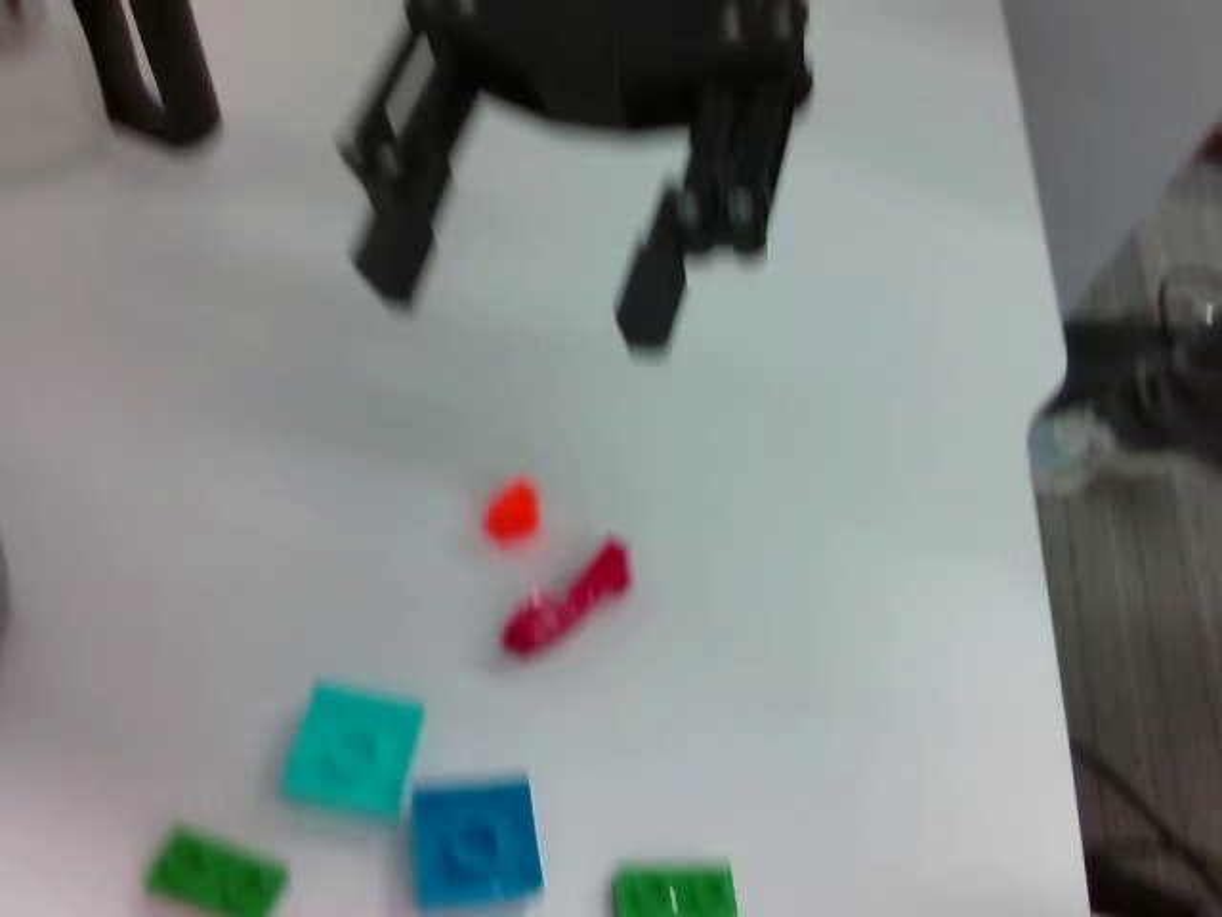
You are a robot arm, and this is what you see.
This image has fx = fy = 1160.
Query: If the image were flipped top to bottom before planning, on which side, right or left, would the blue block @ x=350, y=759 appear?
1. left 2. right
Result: 1
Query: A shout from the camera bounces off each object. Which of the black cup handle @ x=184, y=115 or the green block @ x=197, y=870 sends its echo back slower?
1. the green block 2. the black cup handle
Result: 2
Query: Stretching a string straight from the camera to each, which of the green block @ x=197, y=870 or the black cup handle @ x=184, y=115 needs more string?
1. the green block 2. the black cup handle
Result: 2
